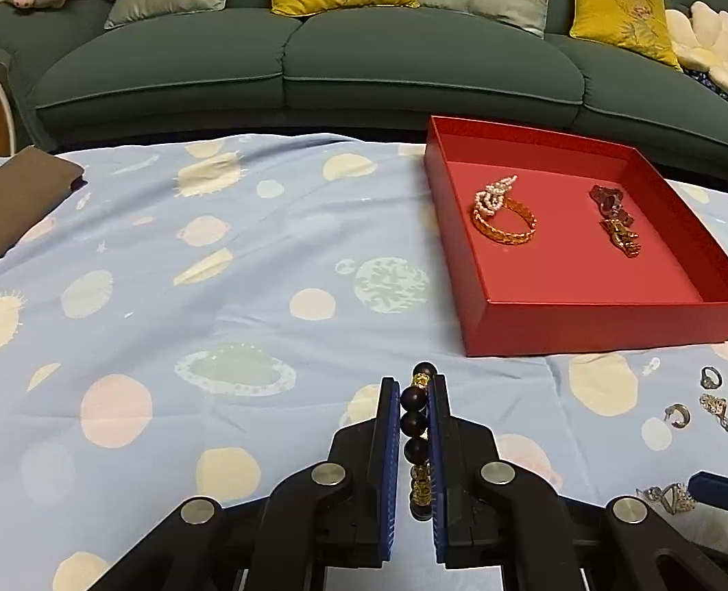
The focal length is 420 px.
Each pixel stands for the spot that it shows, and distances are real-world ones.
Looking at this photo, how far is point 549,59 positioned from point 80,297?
1039 mm

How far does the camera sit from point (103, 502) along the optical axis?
0.566 feet

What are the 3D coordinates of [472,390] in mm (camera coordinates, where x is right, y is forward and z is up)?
(61, 233, -54)

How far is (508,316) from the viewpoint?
21.8 centimetres

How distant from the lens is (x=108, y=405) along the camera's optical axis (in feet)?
0.694

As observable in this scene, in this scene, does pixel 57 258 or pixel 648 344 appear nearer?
pixel 648 344

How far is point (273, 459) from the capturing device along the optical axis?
20.1 cm

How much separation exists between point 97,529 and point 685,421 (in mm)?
353

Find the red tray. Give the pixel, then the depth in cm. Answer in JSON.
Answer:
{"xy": [607, 330], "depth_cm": 23.1}

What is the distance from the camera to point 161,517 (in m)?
0.173

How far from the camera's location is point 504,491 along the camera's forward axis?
71 millimetres

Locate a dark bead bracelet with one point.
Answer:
(417, 430)

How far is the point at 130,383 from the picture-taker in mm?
223

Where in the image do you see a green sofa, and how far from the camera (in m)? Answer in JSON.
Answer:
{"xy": [381, 59], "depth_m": 0.806}

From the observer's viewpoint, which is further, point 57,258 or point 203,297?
point 57,258

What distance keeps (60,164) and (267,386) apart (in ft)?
1.208

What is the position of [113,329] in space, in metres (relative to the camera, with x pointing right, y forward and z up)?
(-0.168, 0.248, -0.023)

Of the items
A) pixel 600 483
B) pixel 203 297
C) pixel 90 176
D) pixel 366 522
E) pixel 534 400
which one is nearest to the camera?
pixel 366 522

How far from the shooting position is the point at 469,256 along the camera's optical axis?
0.800 feet

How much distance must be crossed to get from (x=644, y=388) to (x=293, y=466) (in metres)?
0.222
